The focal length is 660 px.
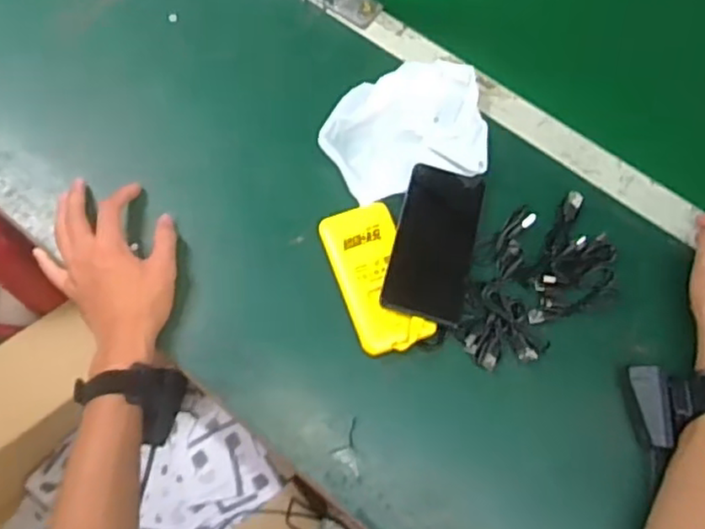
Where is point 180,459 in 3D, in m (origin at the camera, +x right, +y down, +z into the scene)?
(-0.301, 0.342, 1.151)

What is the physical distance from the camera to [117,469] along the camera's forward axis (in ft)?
1.650

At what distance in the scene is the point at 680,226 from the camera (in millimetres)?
619

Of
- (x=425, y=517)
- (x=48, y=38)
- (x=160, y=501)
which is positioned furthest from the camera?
(x=160, y=501)

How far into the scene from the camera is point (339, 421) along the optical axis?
1.864 ft

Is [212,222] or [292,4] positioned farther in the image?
[292,4]

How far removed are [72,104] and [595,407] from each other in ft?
1.921

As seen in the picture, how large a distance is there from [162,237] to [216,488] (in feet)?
2.198

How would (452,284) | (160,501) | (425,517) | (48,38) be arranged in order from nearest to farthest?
(425,517), (452,284), (48,38), (160,501)

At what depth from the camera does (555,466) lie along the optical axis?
547 mm

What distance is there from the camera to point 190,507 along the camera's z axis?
1129mm

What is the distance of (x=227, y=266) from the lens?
0.622m

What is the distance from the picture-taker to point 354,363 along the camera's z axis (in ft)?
1.911

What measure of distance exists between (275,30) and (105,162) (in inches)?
9.02

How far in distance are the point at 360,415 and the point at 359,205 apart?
19.5cm

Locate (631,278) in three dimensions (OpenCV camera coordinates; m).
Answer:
(0.253, 0.013, 0.600)

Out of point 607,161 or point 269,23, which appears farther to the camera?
point 269,23

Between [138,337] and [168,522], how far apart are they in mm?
691

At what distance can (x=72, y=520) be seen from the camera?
18.53 inches

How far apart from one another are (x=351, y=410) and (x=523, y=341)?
161 millimetres

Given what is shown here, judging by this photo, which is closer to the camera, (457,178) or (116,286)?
(116,286)

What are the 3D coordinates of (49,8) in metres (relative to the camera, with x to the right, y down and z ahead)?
(-0.333, -0.281, 0.724)

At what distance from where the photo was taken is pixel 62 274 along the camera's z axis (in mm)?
610
